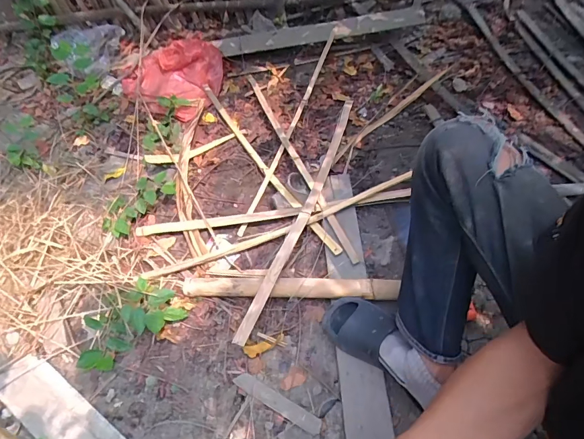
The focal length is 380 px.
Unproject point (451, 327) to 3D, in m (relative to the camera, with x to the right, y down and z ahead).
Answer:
(0.272, 0.184, 0.647)

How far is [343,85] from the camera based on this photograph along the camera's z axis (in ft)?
4.44

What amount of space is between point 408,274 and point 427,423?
12.56 inches

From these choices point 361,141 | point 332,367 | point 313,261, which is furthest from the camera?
point 361,141

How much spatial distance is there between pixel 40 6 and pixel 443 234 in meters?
1.68

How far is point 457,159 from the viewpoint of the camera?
539 mm

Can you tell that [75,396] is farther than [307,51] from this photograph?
No

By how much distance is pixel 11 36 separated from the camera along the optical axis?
1545 mm

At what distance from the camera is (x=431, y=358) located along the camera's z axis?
68.3 centimetres

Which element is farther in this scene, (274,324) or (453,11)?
(453,11)

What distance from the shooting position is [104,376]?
2.873 ft

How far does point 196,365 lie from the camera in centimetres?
88.2

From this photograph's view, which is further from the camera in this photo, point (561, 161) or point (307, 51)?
point (307, 51)

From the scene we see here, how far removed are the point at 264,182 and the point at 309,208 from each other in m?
0.21

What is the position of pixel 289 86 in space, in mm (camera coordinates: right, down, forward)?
(-9, -481, 1376)

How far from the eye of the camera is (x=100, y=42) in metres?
1.47

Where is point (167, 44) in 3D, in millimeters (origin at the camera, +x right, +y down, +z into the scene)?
(-479, -672, 1458)

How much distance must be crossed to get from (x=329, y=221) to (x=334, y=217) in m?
0.02

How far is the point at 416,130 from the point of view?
120.2 centimetres

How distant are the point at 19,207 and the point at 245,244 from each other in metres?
0.68

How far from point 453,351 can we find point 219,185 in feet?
2.64

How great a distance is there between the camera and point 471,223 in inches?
21.61

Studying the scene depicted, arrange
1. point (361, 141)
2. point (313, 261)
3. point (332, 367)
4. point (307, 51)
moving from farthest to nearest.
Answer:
point (307, 51) > point (361, 141) > point (313, 261) > point (332, 367)
